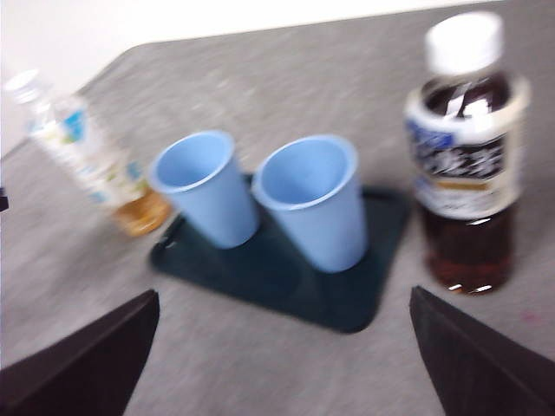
1. Would the centre of the photo get closer to the bottle at pixel <463, 117> if the bottle at pixel <463, 117> were nudged slightly leftward?
yes
2. In a left-to-right mirrored copy of this picture, which half holds the bottle at pixel <463, 117>: right or left?
left
